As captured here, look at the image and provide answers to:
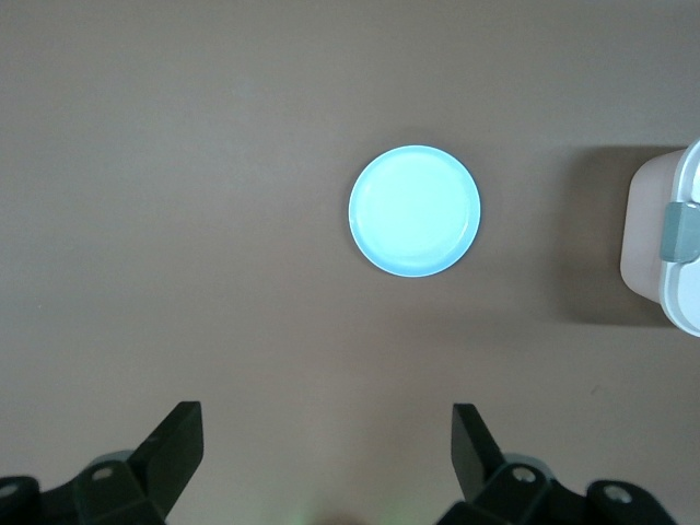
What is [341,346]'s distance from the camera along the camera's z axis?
657 millimetres

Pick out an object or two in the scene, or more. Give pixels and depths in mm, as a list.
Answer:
- blue plate [415, 211]: 613 mm
- white box [669, 257]: 459 mm

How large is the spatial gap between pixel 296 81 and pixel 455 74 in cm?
22.4

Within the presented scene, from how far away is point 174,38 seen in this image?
603 mm

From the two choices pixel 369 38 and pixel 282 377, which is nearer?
pixel 369 38

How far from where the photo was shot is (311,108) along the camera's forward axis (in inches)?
23.89

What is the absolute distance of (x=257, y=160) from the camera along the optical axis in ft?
2.040

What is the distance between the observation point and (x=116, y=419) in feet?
2.289

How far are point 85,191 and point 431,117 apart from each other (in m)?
0.531

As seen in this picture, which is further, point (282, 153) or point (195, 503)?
point (195, 503)

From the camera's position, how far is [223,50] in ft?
1.974

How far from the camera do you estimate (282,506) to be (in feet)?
2.310

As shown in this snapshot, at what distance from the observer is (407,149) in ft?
1.940

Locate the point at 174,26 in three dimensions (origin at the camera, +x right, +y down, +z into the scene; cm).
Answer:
(-25.6, -34.4, 60.1)

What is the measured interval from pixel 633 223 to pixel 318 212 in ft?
1.421

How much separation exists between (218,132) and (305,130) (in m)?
0.129

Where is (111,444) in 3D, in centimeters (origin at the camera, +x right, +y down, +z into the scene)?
(-40.7, 29.8, 70.5)
